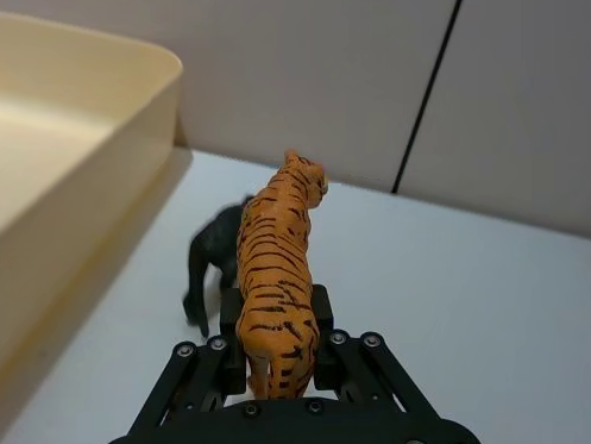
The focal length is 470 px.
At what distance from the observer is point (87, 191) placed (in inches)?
8.90

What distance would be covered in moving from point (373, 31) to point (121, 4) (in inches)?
7.85

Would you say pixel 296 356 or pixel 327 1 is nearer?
pixel 296 356

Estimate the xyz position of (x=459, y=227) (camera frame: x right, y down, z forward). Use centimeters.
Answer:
(13.2, 0.5, 38.7)

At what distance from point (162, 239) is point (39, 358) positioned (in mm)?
104

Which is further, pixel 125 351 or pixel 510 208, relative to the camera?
pixel 510 208

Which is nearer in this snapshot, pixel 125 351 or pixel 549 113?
pixel 125 351

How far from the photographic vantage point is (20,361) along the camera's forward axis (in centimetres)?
21.8

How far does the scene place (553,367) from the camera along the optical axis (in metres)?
0.293

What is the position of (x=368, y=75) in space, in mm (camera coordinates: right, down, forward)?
(56, -114, 363)

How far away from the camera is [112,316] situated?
25.0 cm

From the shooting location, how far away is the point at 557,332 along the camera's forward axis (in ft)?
1.038

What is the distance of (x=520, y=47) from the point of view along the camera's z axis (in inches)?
13.41

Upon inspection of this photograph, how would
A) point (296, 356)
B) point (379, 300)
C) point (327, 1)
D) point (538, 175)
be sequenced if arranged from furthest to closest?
point (538, 175) → point (327, 1) → point (379, 300) → point (296, 356)

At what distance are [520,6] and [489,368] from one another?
0.244 m

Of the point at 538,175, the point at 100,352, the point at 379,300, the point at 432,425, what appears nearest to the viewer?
the point at 432,425

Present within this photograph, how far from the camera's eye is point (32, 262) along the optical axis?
195 millimetres

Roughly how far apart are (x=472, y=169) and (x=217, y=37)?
0.236m

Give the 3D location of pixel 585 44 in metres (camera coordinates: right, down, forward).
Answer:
(0.205, -0.126, 0.335)

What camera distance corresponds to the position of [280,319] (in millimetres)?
148

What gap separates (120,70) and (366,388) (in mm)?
329

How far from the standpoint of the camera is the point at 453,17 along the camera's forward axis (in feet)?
1.096

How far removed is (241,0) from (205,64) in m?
0.059
